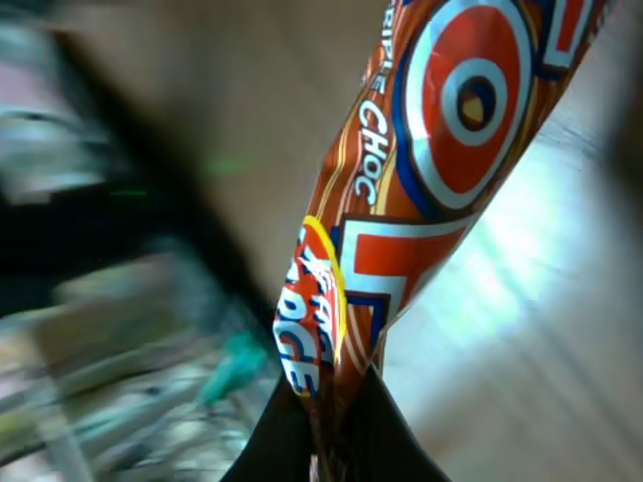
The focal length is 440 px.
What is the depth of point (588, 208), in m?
0.139
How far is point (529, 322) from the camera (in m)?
0.165
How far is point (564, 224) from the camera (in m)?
0.146
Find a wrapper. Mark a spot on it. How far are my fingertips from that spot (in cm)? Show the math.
Where the fingertips would meet: pixel (319, 398), depth ≈ 9.5 cm
Wrapper: pixel (474, 60), depth ≈ 6.6 cm
Forward = object depth - fingertip depth = 6.6 - 9.5 = -2.9 cm
Right of the fingertips ≈ 2.4 cm
Down from the fingertips ≈ -6.2 cm
Straight-line distance = √(forward² + right² + down²) = √((-2.9)² + 2.4² + (-6.2)²) = 7.3 cm
